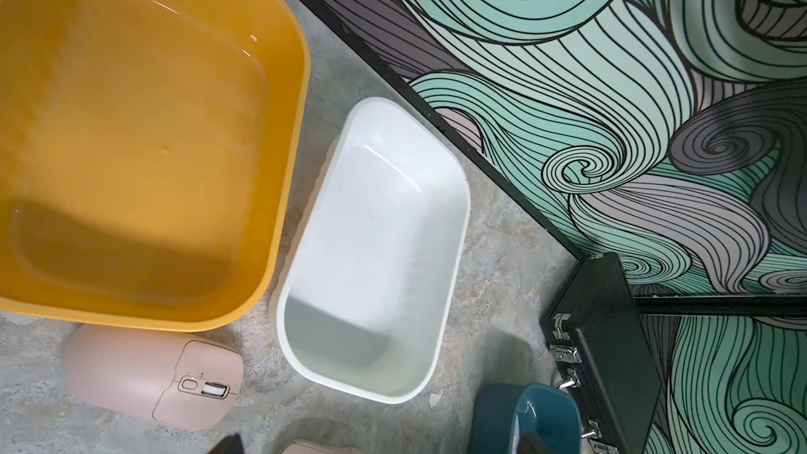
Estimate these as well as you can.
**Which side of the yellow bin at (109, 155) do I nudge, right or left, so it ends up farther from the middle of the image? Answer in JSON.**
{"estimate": "right"}

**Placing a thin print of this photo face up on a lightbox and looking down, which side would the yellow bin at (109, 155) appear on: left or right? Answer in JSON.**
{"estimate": "left"}

